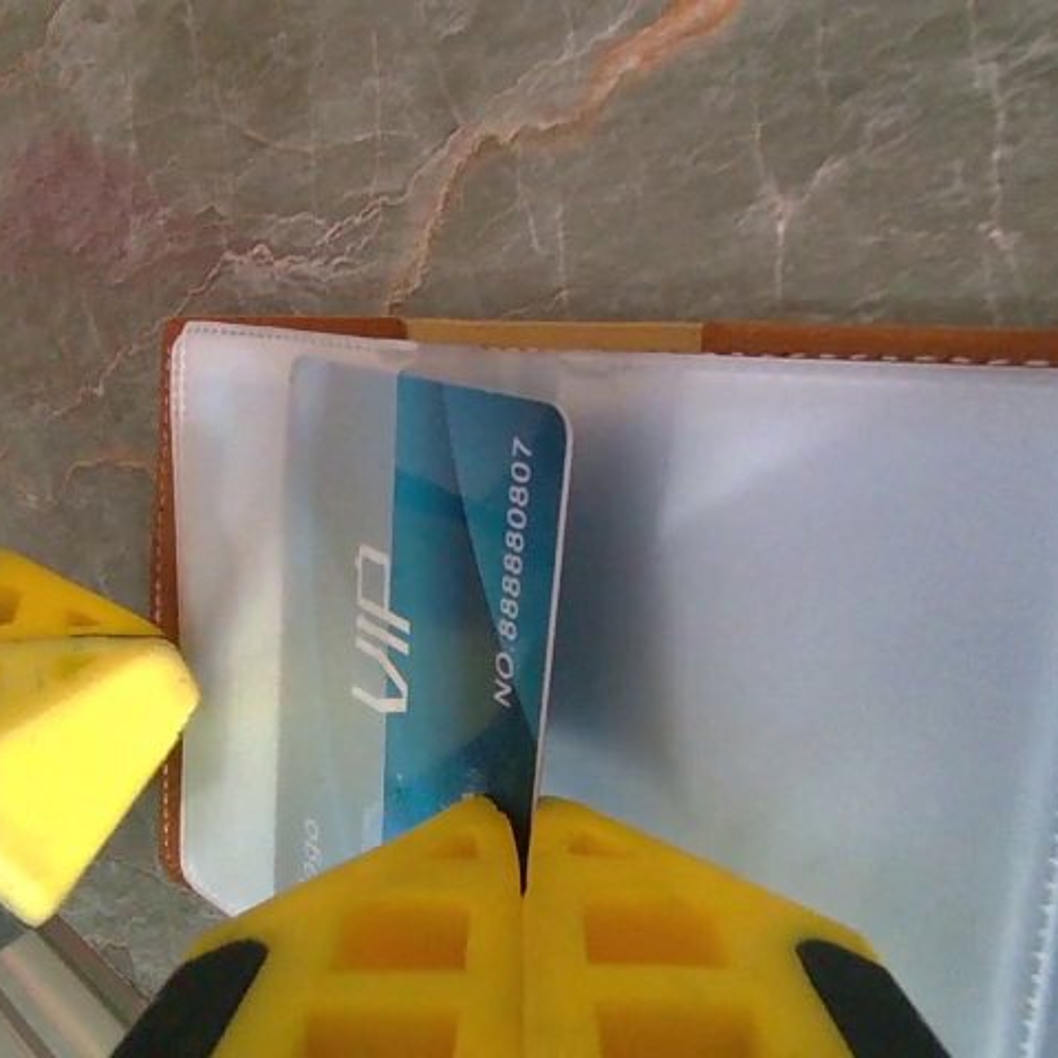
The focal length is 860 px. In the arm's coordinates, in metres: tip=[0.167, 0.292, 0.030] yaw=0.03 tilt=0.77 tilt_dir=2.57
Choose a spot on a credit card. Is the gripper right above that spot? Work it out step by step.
Credit card: at (424, 483)
Spot straight below the gripper: (595, 812)
Gap right in the picture ≈ -0.010 m
Gap up in the picture ≈ 0.039 m
Picture right, in the arm's axes = (cos(yaw), sin(yaw)) = (cos(0.03), sin(0.03)) = (1.000, 0.030)
Picture up, in the arm's axes = (-sin(yaw), cos(yaw)) = (-0.030, 1.000)
Move = gap right × picture right + gap up × picture up = -0.010 × (1.000, 0.030) + 0.039 × (-0.030, 1.000) = (-0.011, 0.039) m
New position = tip + move = (0.167, 0.292) + (-0.011, 0.039) = (0.156, 0.331) m
Distance to move = √((-0.011)² + 0.039²) = 0.041 m
Lined up (within 0.02 m)? 0.041 ≥ 0.02, so no
